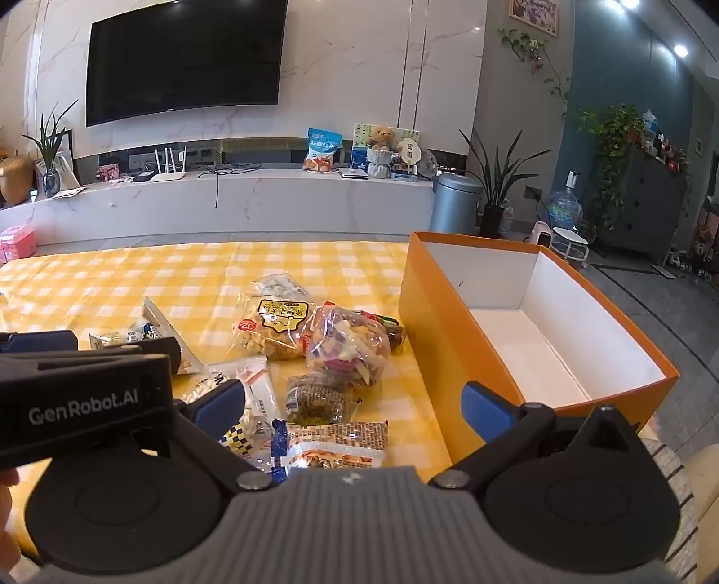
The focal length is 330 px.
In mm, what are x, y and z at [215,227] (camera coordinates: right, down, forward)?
(-732, -405, 1627)

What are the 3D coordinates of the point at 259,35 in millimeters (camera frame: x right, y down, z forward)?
(-496, -1381, 1262)

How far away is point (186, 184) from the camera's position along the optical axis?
1.478 meters

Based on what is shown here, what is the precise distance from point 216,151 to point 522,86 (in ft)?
6.357

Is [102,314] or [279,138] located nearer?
[102,314]

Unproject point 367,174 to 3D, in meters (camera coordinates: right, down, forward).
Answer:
(0.062, -0.719, 1.759)

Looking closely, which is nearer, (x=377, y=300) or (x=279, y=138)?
(x=377, y=300)

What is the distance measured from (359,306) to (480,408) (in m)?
0.337

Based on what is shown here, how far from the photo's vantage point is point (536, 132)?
1813mm

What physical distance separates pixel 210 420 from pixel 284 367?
228 mm

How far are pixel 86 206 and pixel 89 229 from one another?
0.455 ft

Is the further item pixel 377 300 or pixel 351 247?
pixel 351 247

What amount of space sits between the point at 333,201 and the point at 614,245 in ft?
7.136

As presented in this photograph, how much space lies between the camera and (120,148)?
58.55 inches

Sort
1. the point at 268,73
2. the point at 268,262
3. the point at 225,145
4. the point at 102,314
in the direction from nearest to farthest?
1. the point at 102,314
2. the point at 268,262
3. the point at 268,73
4. the point at 225,145

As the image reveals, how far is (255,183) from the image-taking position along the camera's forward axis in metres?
1.558

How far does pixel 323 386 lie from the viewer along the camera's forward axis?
29.2 centimetres

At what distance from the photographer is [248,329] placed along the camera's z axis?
33.8 cm

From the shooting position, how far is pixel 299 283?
1.614 feet

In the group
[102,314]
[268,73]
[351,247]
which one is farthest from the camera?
[268,73]

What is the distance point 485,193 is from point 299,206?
114.5cm

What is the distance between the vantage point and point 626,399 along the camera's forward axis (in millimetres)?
185

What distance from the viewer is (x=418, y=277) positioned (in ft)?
1.244
